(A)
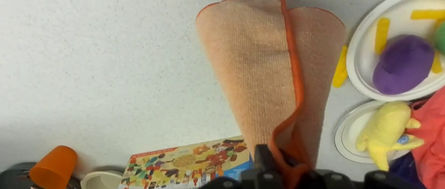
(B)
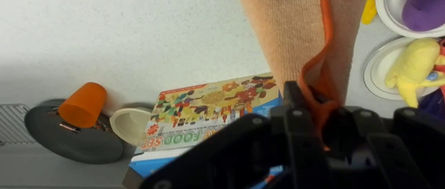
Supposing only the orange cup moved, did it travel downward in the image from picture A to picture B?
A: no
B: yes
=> A: no
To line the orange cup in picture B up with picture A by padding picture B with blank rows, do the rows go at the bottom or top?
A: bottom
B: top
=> B: top
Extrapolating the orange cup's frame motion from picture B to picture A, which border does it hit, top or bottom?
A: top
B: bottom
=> B: bottom
